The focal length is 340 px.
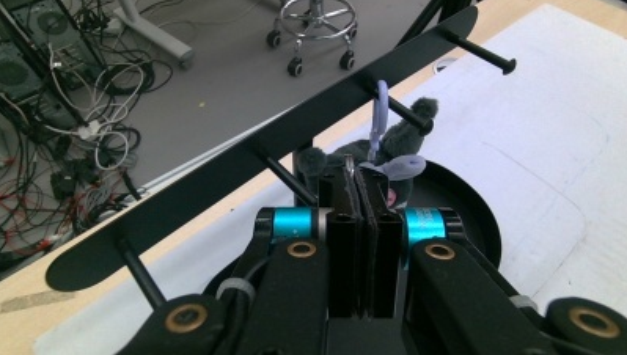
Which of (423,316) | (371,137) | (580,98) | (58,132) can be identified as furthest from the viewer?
(58,132)

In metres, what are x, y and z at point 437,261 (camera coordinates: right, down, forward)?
(0.025, 0.017, 0.069)

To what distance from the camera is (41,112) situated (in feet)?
3.74

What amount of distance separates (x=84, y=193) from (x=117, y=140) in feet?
0.72

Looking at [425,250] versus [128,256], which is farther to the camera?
[128,256]

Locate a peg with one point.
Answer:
[409, 115]

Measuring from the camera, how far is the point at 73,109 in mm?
1209

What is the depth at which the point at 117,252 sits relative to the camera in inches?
5.18

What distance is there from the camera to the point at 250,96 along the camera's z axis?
1.35 m

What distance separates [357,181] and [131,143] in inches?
51.23

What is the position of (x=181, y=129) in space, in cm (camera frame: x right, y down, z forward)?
(-48.8, -17.7, 126.4)

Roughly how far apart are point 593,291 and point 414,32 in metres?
1.31

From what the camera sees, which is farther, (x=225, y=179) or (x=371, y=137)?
(x=371, y=137)

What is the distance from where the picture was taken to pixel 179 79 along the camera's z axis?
1.41 m

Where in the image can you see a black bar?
[220,186]

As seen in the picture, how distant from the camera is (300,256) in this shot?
71 mm

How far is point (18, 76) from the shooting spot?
1046 millimetres

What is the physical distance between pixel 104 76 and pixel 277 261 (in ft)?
5.22

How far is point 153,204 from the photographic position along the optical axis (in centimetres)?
13.1
